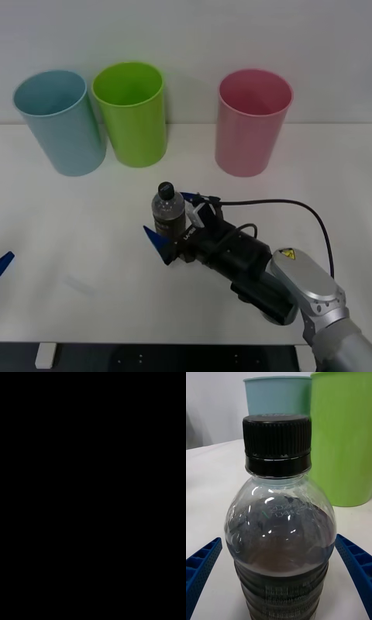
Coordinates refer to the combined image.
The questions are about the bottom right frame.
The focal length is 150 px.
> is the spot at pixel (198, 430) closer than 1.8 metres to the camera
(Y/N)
Y
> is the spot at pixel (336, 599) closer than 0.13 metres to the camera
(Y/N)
N
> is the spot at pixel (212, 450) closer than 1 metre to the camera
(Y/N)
Y
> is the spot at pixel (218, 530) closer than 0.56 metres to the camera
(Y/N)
Y
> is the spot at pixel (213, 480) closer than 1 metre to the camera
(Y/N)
Y
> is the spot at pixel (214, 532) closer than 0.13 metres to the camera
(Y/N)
N
